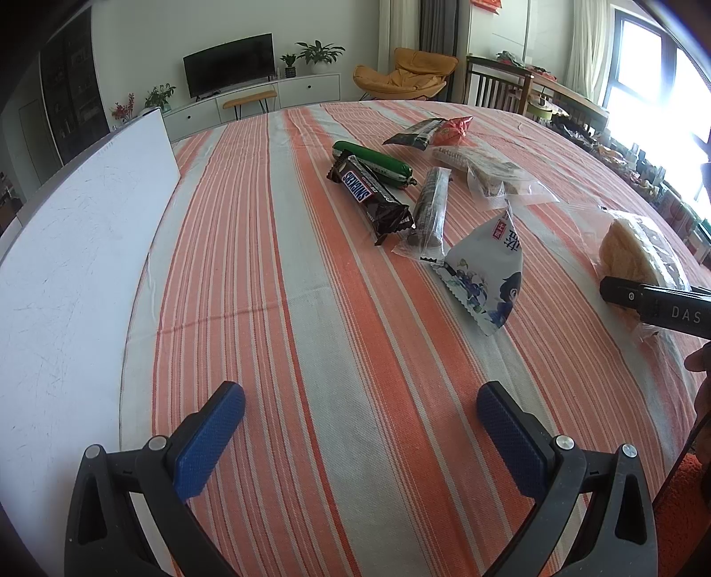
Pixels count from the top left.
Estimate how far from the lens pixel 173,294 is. I'd say 5.8 inches.
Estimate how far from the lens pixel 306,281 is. I'd say 5.9 inches.
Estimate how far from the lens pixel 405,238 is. I'd say 6.5 inches.
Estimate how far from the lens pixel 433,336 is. I'd say 5.1 inches.
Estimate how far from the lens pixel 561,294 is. I'd say 5.7 inches.
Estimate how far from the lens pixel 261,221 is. I'd say 7.4 inches.
